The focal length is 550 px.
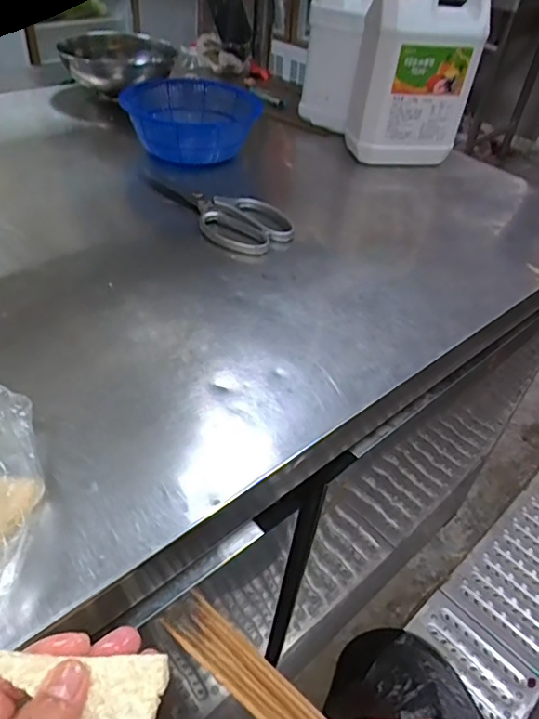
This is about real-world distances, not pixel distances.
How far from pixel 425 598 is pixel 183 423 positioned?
36.71 inches

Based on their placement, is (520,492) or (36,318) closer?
(36,318)

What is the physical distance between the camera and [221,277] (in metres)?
0.538

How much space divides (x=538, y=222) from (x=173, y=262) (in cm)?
47.6

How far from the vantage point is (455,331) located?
51.1 centimetres

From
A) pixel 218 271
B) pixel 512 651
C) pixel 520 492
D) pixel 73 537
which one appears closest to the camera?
pixel 73 537

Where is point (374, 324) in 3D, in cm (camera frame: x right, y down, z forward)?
(9.7, -3.2, 50.8)

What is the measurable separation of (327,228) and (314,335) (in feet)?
1.447

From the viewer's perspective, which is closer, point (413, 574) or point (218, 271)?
point (218, 271)

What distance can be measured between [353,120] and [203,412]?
56.7cm

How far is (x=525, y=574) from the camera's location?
1.214m

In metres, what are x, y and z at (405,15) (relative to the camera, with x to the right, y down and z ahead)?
(0.170, -0.429, 0.690)

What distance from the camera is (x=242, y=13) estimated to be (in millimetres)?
1043

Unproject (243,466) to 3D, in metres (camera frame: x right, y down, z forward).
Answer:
(-0.018, 0.074, 0.379)

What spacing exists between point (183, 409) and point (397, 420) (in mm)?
213

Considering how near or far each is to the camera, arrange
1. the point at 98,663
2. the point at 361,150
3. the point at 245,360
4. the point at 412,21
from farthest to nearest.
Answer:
the point at 361,150
the point at 412,21
the point at 245,360
the point at 98,663

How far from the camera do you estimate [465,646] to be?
1.077 metres

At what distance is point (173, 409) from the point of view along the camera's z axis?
1.359 feet

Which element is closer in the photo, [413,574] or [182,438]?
[182,438]

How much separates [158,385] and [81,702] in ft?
0.771

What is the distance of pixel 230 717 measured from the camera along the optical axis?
0.935 metres

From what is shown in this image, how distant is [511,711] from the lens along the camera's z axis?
39.54 inches

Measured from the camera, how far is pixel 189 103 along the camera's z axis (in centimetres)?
83.3
